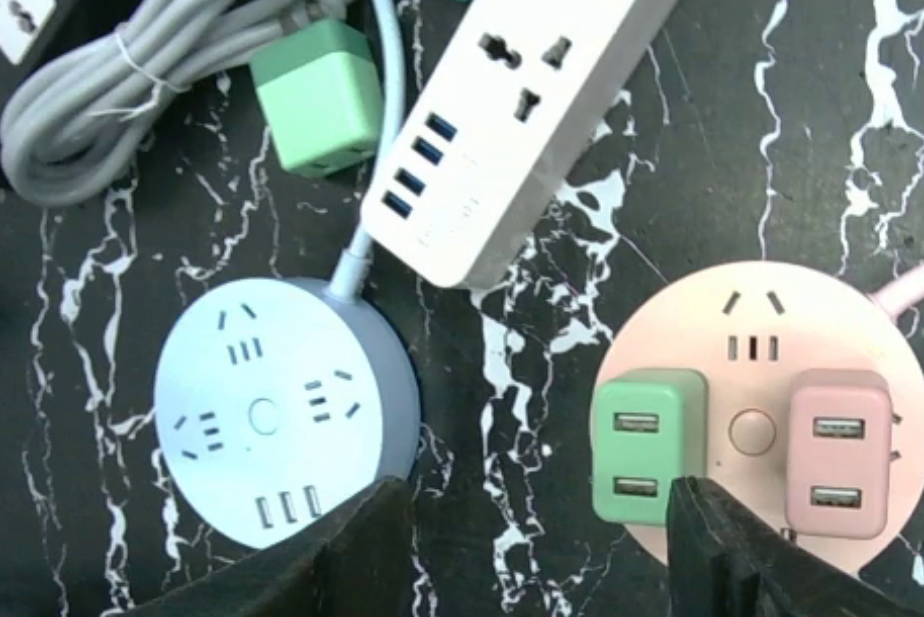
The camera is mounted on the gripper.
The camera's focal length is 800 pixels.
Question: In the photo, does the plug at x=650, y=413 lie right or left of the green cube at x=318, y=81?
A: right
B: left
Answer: A

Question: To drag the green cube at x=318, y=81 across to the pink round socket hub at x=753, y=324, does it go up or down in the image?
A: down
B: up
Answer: A

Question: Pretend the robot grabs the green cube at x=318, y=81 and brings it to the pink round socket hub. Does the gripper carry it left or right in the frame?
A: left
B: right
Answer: B

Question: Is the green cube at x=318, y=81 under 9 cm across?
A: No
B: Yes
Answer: B

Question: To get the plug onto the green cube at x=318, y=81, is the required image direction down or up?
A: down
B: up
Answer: B

